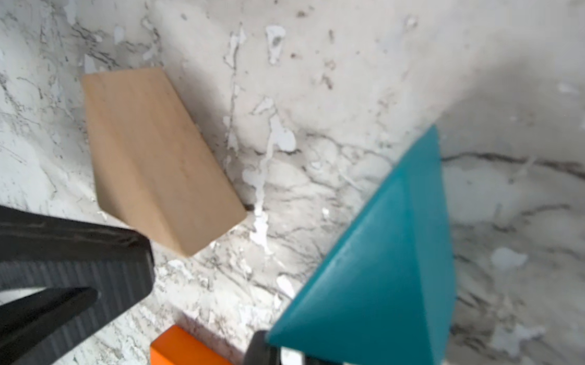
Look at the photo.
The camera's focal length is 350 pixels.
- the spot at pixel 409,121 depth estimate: 83 mm
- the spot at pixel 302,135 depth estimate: 99 mm
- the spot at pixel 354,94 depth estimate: 87 mm
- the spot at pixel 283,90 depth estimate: 97 mm
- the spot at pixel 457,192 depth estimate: 82 mm
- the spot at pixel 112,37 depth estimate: 127 mm
